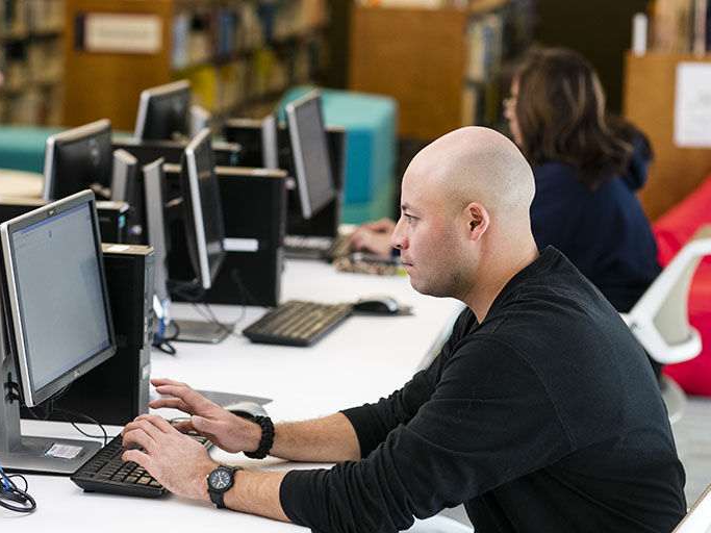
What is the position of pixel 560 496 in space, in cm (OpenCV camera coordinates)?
(29, 33, 188)

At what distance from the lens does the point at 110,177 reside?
10.9 ft

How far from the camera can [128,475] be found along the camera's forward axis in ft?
6.66

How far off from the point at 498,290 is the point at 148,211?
46.6 inches

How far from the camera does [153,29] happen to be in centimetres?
690

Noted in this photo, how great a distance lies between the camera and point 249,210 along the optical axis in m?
3.40

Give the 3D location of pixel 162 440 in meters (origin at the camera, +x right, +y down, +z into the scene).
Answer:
(-0.30, 0.27, 2.02)

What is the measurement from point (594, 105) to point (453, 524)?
1814mm

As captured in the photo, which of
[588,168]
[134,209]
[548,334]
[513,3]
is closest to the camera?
[548,334]

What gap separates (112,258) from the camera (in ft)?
7.60

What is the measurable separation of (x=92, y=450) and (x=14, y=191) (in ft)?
10.6

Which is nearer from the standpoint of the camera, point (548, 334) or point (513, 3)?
point (548, 334)

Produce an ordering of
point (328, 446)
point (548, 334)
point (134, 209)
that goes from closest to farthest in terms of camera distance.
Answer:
point (548, 334) < point (328, 446) < point (134, 209)

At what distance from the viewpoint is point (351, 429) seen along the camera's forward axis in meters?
2.23

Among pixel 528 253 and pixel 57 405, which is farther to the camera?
pixel 57 405

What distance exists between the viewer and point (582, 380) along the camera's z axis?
5.95 ft

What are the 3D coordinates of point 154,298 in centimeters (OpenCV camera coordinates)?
(-42, 7, 268)

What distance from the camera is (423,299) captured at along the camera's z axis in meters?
3.56

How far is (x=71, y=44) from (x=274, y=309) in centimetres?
408

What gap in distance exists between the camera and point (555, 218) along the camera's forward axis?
12.4 ft

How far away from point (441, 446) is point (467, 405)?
66 millimetres

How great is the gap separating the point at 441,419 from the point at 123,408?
0.78 meters

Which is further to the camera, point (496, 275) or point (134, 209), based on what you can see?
point (134, 209)
